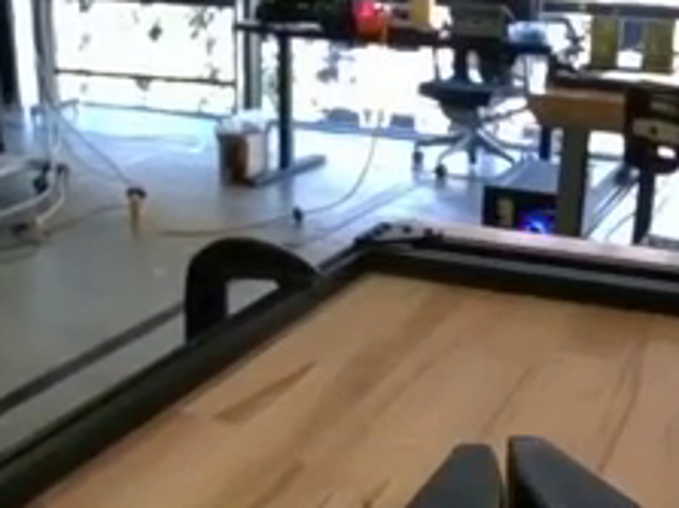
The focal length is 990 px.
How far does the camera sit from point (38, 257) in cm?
370.6

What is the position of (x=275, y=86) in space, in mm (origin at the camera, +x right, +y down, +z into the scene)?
(-298, -802, 4850)

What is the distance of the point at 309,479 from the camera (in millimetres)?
498

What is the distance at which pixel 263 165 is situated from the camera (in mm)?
4672

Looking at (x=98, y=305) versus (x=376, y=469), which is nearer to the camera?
(x=376, y=469)

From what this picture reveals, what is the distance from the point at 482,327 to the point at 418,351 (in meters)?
0.070

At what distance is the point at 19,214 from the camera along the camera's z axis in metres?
3.990

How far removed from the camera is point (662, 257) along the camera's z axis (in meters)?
0.844

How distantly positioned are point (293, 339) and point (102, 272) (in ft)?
9.664

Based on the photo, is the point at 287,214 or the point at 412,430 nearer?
the point at 412,430

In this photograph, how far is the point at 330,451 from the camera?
0.527 m

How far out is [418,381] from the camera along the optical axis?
2.014ft

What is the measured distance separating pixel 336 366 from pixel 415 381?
56 millimetres

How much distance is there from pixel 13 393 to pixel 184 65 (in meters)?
2.940

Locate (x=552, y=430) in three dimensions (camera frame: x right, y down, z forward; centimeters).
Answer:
(12.2, 10.1, 55.3)

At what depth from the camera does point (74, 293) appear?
10.840 feet

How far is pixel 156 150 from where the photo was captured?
515.0cm

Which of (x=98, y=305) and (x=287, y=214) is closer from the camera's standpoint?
(x=98, y=305)

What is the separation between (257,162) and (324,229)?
928 millimetres

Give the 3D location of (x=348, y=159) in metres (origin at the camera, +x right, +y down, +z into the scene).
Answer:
(0.055, -0.463, 4.957)

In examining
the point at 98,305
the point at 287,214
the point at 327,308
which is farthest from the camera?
the point at 287,214

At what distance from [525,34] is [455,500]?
13.232 feet

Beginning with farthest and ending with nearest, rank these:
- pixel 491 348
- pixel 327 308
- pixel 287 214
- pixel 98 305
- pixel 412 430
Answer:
pixel 287 214, pixel 98 305, pixel 327 308, pixel 491 348, pixel 412 430
